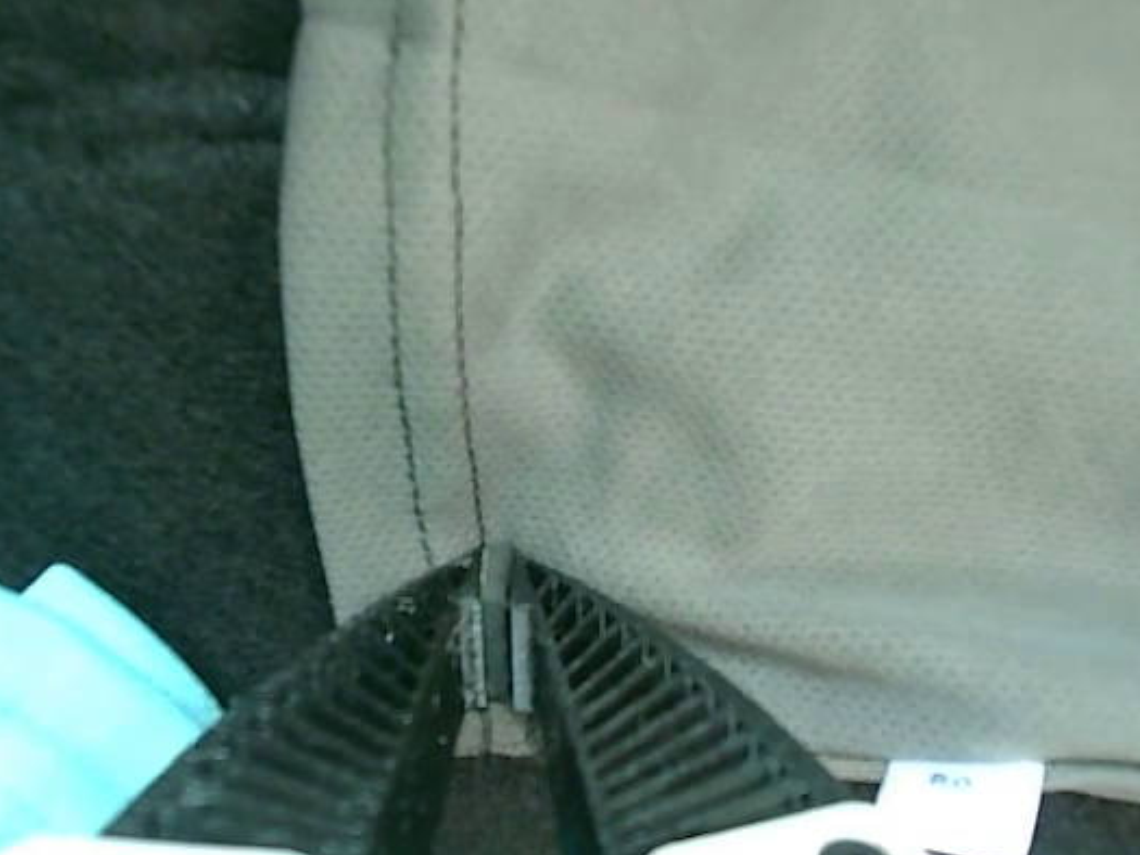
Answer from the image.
Planning a pinch grasp on the white label: how wide is it?
1.4 cm
Using depth, how far is the grey shirt @ column 821, row 283 from the white label @ column 956, row 806?
(A) 12.0 cm (B) 8.4 cm (C) 5.9 cm (D) 17.1 cm
B
At what distance from the camera does the white label appear?
(A) 32.4 cm (B) 15.4 cm (C) 68.2 cm (D) 7.3 cm
B
How long do you think the white label is?
(A) 7.1 cm (B) 1.4 cm (C) 4.2 cm (D) 2.4 cm
D
Distance of the grey shirt from the lens?
(A) 7.5 cm (B) 14.3 cm (C) 27.3 cm
B
